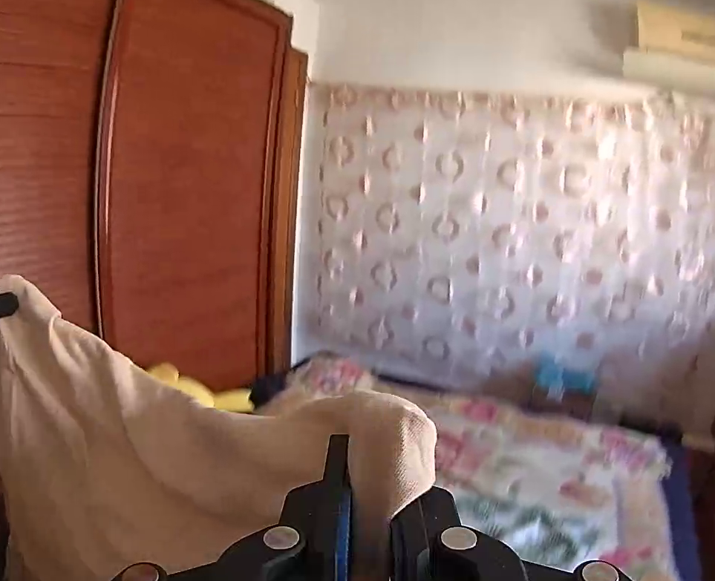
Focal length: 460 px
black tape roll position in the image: Black tape roll not found.
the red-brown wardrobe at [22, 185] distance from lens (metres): 0.9
